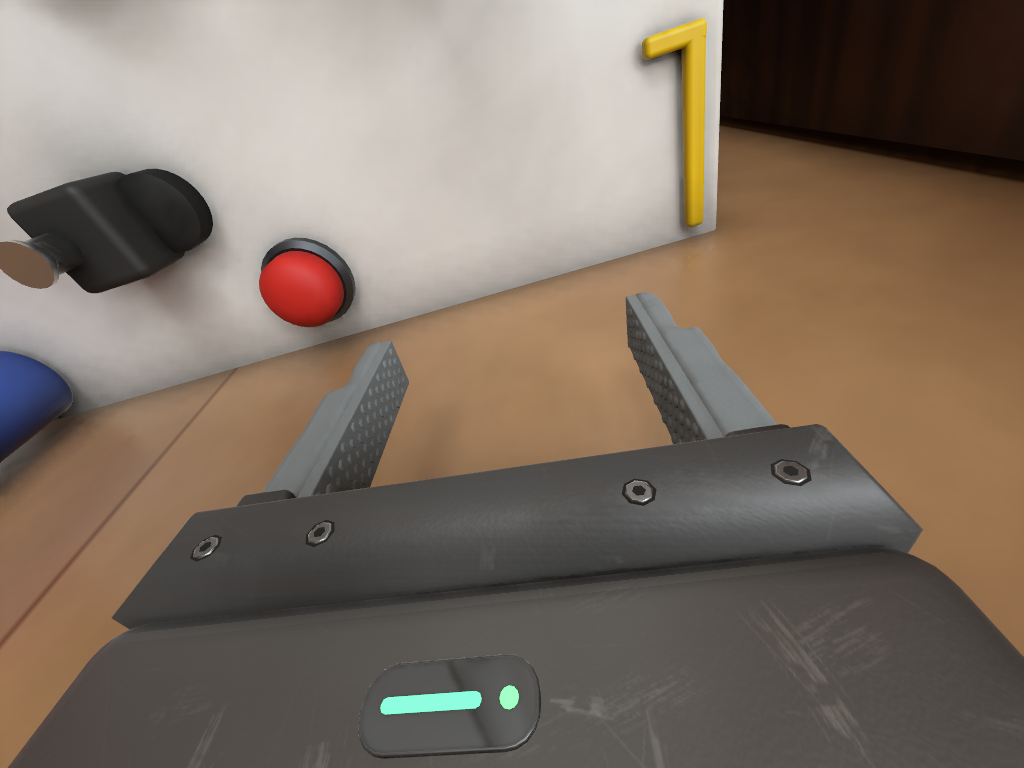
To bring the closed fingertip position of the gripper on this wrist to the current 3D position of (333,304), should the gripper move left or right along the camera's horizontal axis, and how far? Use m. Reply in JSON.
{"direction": "left", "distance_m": 0.125}

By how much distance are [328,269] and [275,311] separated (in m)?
0.05

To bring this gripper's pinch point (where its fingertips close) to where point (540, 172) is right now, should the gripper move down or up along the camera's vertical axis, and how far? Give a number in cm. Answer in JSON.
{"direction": "up", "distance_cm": 12.4}

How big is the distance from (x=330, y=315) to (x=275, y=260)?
4.8 centimetres

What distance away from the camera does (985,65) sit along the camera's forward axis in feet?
0.78

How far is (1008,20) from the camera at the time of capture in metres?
0.22

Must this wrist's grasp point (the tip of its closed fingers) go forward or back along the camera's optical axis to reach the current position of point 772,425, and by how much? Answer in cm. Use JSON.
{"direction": "back", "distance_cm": 7.4}

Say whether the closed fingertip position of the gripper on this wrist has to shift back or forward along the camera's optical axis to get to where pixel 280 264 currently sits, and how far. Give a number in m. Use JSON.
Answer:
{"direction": "forward", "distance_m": 0.113}

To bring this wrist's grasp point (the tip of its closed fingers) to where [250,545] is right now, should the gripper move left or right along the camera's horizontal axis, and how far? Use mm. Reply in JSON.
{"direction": "left", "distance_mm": 42}

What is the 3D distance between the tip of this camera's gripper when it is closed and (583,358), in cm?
7.7

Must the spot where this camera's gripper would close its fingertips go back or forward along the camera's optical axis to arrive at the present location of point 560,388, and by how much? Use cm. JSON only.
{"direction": "forward", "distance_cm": 5.2}

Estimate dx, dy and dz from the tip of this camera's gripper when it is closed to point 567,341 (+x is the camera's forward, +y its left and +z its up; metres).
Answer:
(0.083, -0.033, 0.009)

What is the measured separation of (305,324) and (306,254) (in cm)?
4.8

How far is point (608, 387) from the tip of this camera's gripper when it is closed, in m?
0.07

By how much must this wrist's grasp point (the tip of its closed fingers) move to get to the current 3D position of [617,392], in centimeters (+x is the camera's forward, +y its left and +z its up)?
(3.8, -5.1, -2.0)

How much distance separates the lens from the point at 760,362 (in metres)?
0.18

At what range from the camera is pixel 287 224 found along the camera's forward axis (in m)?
0.28

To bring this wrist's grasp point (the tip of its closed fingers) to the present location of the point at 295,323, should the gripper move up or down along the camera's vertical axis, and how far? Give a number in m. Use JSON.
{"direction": "up", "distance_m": 0.027}

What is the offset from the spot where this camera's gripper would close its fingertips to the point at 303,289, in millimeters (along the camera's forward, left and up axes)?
(118, 139, 48)

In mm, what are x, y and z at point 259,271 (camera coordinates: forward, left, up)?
(294, 185, 82)
